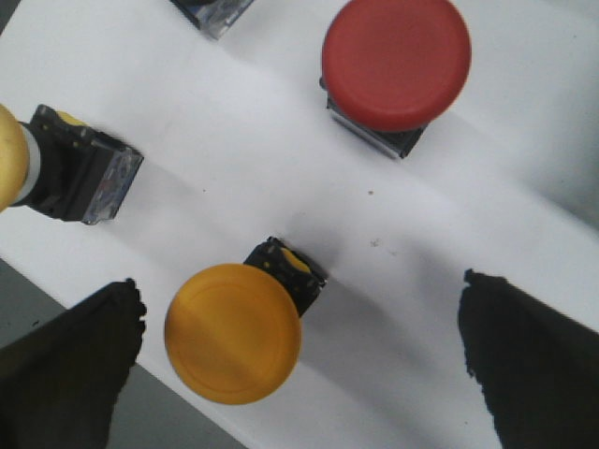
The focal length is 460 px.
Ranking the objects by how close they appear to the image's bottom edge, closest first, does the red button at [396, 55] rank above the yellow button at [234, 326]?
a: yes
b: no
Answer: b
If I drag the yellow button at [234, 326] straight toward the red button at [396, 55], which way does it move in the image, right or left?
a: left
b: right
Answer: b
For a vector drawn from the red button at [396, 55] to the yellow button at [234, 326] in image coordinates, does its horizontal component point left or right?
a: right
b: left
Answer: b
